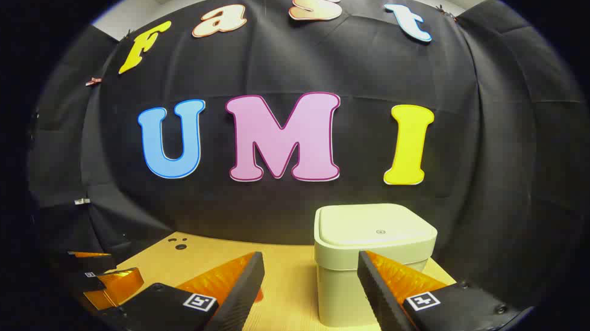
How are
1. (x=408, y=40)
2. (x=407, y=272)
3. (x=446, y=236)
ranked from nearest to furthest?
(x=407, y=272) < (x=408, y=40) < (x=446, y=236)

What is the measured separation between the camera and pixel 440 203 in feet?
1.906

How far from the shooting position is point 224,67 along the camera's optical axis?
53.5 cm

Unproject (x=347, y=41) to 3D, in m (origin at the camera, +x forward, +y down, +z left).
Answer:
(0.490, -0.460, -0.158)

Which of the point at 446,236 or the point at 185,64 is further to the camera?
the point at 446,236

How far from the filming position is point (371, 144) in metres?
0.556

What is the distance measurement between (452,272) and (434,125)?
75.2 centimetres

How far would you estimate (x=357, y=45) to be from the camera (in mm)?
489

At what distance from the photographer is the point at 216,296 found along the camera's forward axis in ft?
0.235

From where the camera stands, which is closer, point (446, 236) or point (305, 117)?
point (305, 117)

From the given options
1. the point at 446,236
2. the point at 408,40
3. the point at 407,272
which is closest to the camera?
the point at 407,272

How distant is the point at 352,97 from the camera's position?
0.527 metres

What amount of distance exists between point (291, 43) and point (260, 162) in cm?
45.7

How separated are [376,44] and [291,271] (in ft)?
2.964

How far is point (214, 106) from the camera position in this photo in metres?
0.566

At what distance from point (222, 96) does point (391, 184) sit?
64.4cm

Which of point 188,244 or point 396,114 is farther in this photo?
point 188,244

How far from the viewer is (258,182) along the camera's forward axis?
62.5 centimetres

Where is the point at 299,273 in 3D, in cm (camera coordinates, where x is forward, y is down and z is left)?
(53.3, 39.3, -0.7)

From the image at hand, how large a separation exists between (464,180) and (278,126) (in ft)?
2.439

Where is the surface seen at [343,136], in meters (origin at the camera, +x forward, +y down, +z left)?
(0.558, -0.100, -0.142)

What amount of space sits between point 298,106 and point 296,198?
1.093ft

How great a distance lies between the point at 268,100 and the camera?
55.3cm
